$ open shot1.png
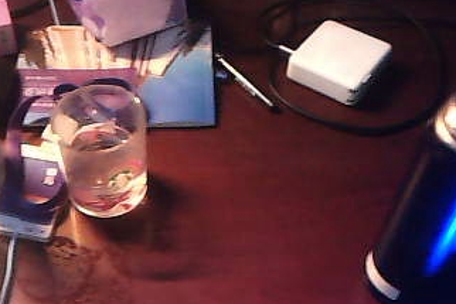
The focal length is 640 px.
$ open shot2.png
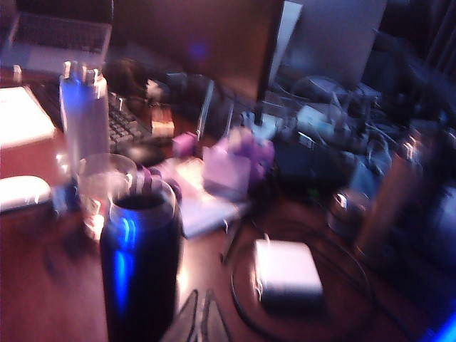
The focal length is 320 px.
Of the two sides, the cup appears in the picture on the left.
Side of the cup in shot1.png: left.
